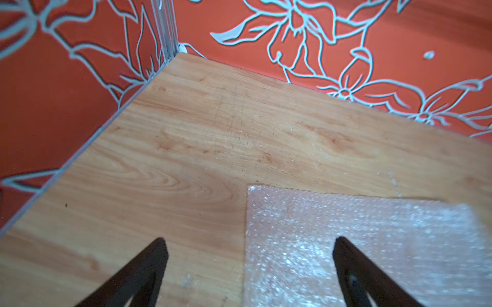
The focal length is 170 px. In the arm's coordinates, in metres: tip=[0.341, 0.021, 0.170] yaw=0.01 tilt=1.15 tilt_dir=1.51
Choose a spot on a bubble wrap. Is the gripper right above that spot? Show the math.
Bubble wrap: at (426, 240)
Where the gripper would land: (227, 273)
Offset right in the picture ≈ 0.312 m
Offset up in the picture ≈ 0.044 m
Picture right, in the arm's axes = (cos(yaw), sin(yaw)) = (cos(0.01), sin(0.01)) = (1.000, 0.010)
Picture up, in the arm's axes = (-sin(yaw), cos(yaw)) = (-0.010, 1.000)
Move = offset right × picture right + offset up × picture up = 0.312 × (1.000, 0.010) + 0.044 × (-0.010, 1.000) = (0.312, 0.047) m
New position = tip + move = (0.341, 0.021) + (0.312, 0.047) = (0.653, 0.068) m
Distance to move = √(0.312² + 0.047²) = 0.316 m
Lined up (within 0.02 m)? 0.316 ≥ 0.02, so no
